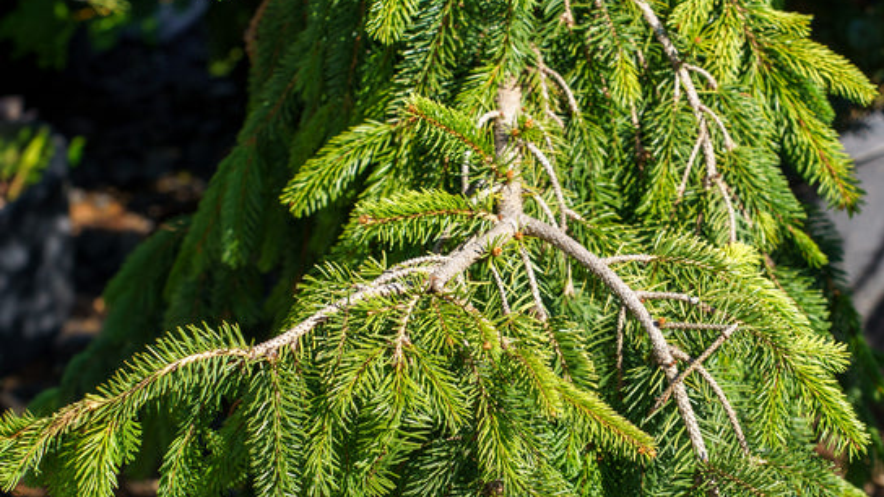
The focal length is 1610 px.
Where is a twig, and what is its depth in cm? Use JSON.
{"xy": [636, 311], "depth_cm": 85.8}
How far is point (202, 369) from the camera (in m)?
0.839
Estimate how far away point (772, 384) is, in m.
0.869
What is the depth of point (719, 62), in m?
0.916
